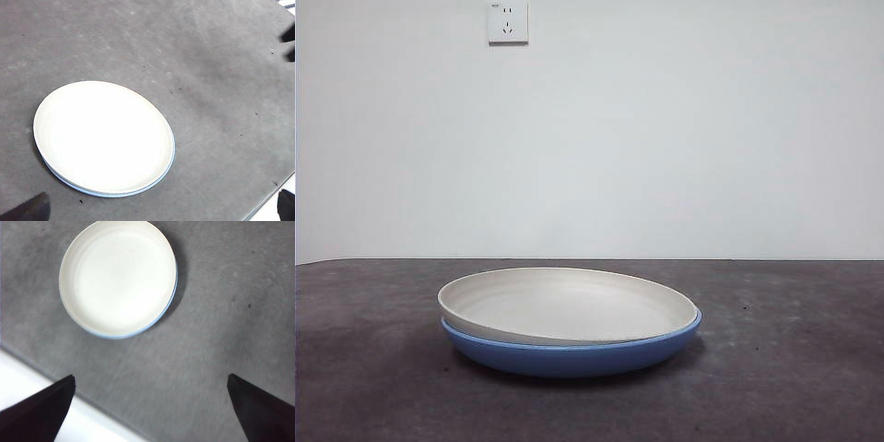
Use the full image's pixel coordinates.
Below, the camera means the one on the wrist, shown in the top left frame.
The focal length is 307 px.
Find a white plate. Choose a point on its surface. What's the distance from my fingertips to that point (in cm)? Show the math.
Where the fingertips would meet: at (167, 199), depth ≈ 12.3 cm
White plate: at (104, 135), depth ≈ 47.5 cm
Forward = object depth - fingertip depth = 47.5 - 12.3 = 35.2 cm
Right of the fingertips ≈ -9.5 cm
Down from the fingertips ≈ -1.4 cm
Straight-line distance = sqrt(forward^2 + right^2 + down^2) = sqrt(35.2^2 + (-9.5)^2 + (-1.4)^2) = 36.5 cm
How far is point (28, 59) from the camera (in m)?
0.543
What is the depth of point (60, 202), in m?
0.399
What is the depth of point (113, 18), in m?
0.700
